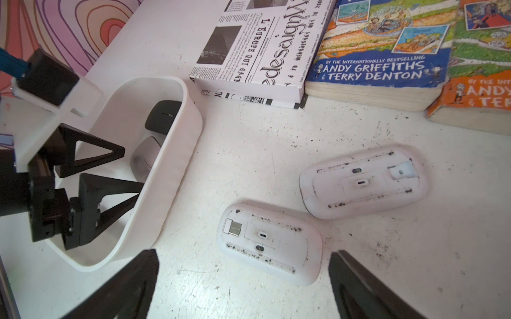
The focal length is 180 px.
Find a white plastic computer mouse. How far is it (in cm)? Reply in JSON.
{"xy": [268, 239], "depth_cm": 18.1}
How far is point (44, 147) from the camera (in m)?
0.184
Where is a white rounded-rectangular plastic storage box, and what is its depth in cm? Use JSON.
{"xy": [130, 236], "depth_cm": 20.2}
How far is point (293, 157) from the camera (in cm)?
23.0
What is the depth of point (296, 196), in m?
0.212
